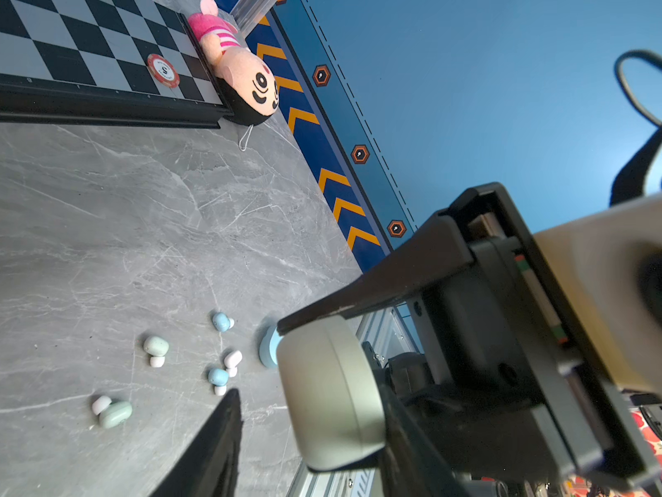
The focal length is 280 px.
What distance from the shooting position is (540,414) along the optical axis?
0.09m

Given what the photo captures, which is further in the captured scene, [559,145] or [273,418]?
[559,145]

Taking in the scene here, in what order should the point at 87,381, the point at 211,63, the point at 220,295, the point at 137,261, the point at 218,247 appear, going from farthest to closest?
the point at 211,63, the point at 218,247, the point at 220,295, the point at 137,261, the point at 87,381

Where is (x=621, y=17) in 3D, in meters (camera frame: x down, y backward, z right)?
(-0.354, -0.492, 0.474)

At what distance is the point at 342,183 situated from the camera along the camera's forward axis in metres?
0.73

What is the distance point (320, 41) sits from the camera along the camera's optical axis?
637mm

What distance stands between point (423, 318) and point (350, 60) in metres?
0.65

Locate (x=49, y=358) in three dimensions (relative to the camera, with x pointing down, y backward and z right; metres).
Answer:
(0.077, -0.191, -0.209)

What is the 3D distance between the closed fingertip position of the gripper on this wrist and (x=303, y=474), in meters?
0.34

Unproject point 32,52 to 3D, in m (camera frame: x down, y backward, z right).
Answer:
(-0.157, -0.213, -0.255)

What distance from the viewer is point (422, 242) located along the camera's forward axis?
110 millimetres

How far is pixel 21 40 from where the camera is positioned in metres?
0.21

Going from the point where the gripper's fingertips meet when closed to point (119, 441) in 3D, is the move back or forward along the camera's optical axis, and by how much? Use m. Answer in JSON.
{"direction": "forward", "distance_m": 0.116}

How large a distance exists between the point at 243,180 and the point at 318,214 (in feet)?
0.70

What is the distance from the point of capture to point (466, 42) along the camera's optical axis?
0.56 m

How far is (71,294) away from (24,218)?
0.07m

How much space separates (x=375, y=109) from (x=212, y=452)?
2.269ft

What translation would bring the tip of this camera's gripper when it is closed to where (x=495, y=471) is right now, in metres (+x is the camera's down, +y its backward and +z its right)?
(0.014, 0.004, 0.059)

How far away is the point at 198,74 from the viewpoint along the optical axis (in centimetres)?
38.5

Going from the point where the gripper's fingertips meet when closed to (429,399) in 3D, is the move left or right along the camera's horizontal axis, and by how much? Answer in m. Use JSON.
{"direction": "right", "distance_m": 0.052}

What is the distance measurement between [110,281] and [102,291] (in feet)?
0.03

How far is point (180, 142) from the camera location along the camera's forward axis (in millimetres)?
364

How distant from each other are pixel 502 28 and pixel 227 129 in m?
0.54

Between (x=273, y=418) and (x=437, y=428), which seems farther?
(x=273, y=418)

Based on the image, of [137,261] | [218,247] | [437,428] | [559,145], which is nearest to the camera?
[437,428]

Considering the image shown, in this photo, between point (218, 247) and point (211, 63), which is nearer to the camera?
point (218, 247)

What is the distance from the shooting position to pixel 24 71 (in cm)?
20.4
